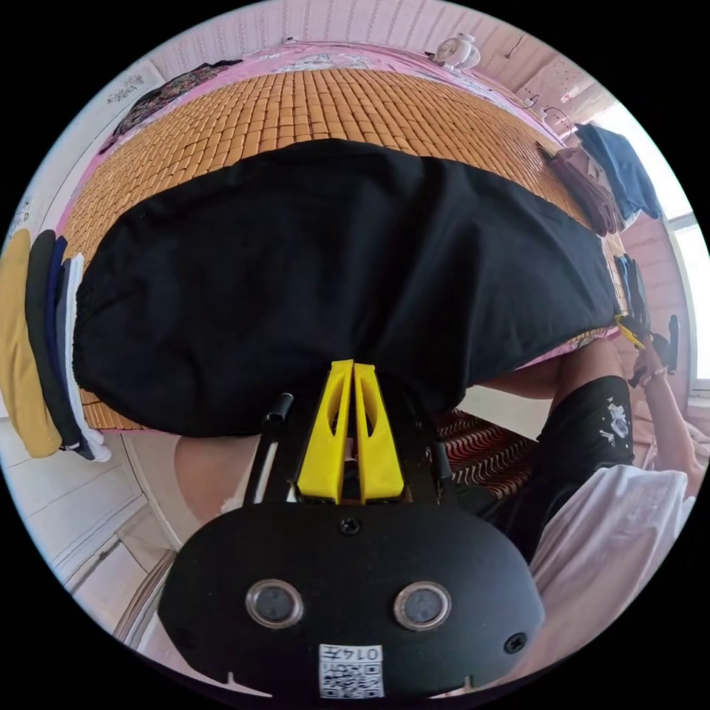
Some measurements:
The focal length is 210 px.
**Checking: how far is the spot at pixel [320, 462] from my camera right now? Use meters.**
~0.067 meters

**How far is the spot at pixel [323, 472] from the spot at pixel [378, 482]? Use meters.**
~0.018 meters

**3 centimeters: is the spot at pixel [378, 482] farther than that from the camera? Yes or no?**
yes

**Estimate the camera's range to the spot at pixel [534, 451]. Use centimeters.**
~25.8 centimeters

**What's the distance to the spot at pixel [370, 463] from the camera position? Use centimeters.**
~6.8 centimeters

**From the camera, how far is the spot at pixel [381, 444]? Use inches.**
~2.9 inches

